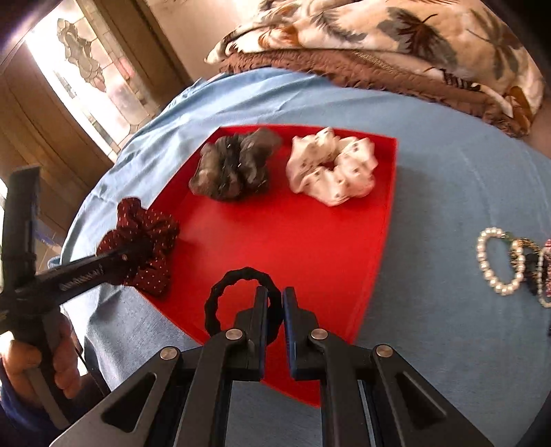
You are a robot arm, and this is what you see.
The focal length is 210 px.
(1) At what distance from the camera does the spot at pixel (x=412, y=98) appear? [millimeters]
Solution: Depth: 260 millimeters.
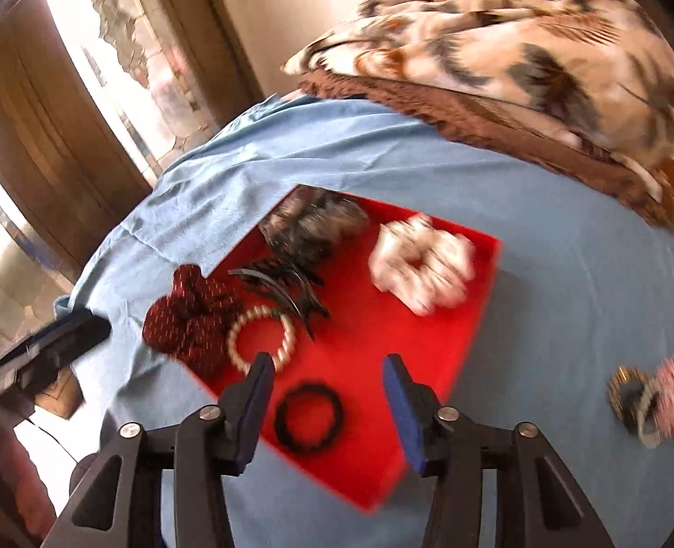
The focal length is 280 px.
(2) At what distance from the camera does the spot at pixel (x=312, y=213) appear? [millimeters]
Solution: Depth: 249 millimeters.
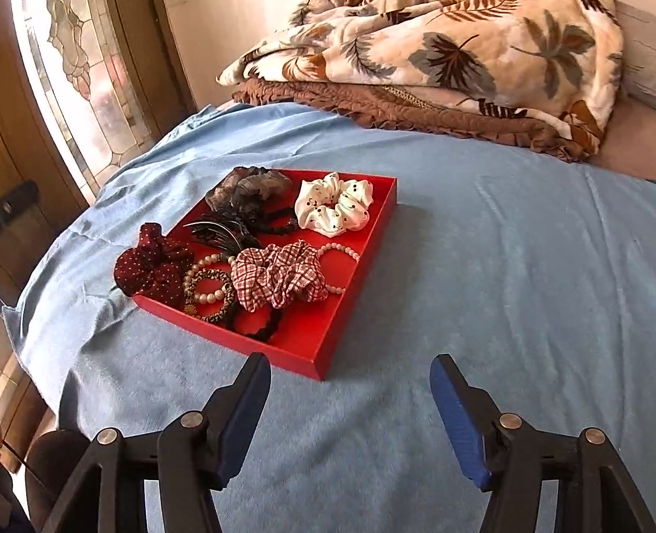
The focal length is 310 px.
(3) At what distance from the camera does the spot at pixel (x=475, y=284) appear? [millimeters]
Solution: Depth: 263 millimeters.
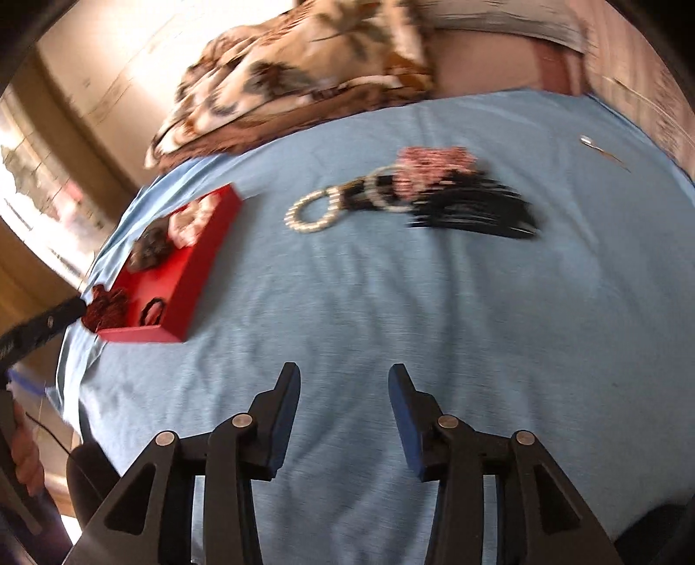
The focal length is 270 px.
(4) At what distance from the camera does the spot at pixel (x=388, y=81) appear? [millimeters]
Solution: Depth: 376 millimeters.
